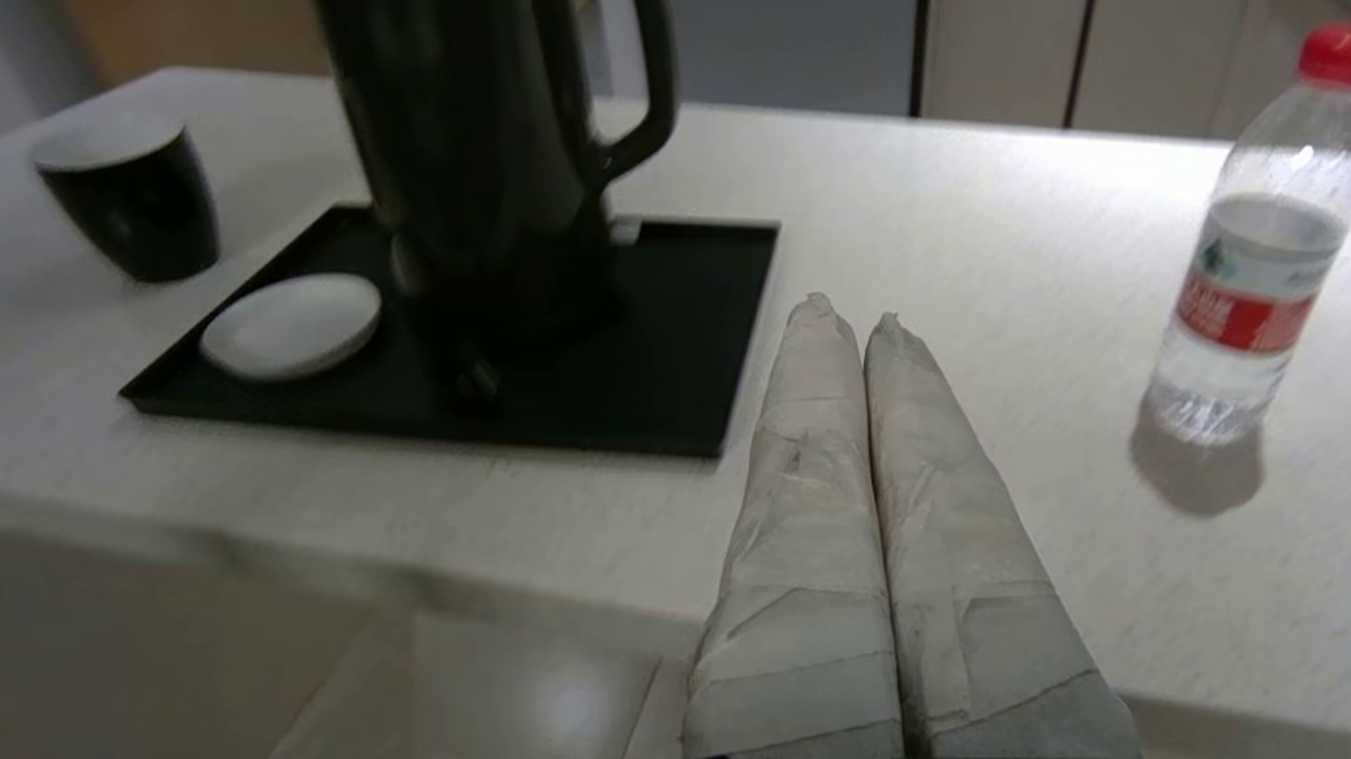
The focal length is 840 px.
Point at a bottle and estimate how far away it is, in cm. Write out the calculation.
Location: (1296, 165)
Edges: (1210, 203), (1334, 260)
Size in pixels = sqrt((1334 - 1210)^2 + (260 - 203)^2) = 136 px
True size: about 6.2 cm
Distance from the camera = focal length * true size / size in pixels = 840 * 6.2 / 136 = 38.3 cm
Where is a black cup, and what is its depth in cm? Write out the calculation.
Location: (121, 172)
Edges: (99, 120), (161, 281)
Size in pixels = sqrt((161 - 99)^2 + (281 - 120)^2) = 173 px
True size: about 12.0 cm
Distance from the camera = focal length * true size / size in pixels = 840 * 12.0 / 173 = 58.3 cm
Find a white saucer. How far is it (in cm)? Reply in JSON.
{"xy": [289, 331], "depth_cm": 54.4}
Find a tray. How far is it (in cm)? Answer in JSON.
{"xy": [631, 389], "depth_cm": 50.3}
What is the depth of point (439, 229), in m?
0.483
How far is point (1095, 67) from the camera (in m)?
1.810
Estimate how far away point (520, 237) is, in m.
0.492
